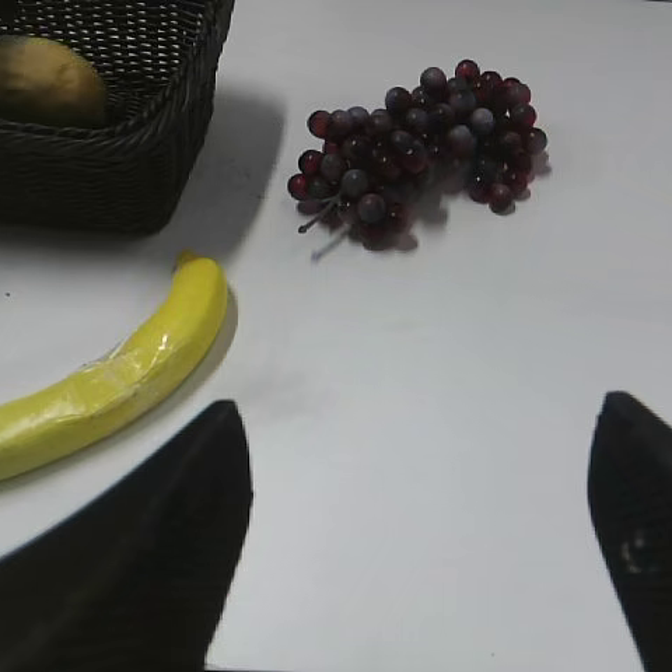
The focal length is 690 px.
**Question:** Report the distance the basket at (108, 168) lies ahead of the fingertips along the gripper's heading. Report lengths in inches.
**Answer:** Around 11.6 inches

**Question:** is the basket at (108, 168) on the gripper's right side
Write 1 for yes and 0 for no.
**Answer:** 0

